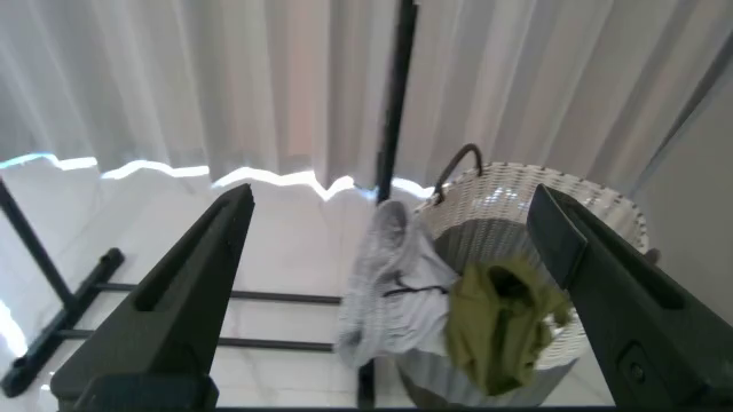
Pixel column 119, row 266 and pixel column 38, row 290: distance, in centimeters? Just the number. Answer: 18.2
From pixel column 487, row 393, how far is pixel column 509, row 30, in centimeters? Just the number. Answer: 102.5
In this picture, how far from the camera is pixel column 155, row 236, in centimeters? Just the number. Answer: 112.2
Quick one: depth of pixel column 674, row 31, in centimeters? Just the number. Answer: 110.5
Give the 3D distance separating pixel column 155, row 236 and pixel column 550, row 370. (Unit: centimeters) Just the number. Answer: 109.1
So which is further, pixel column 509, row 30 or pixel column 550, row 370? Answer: pixel column 509, row 30
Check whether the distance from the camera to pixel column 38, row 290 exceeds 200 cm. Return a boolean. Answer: false
